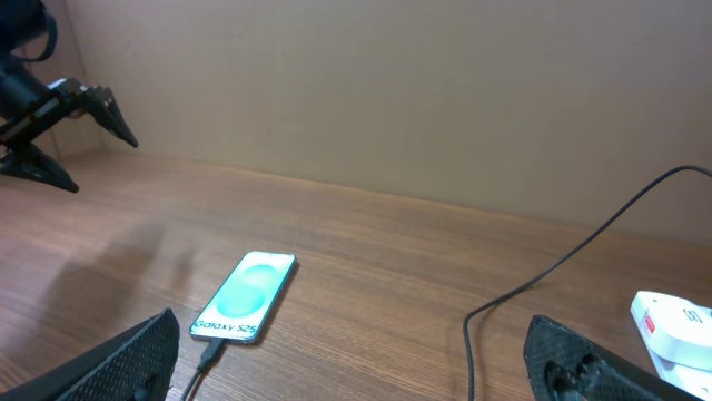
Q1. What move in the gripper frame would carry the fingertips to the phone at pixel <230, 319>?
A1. Left by 12.3 centimetres, then down by 18.6 centimetres, then forward by 20.4 centimetres.

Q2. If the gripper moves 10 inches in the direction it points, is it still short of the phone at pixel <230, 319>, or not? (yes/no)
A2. No.

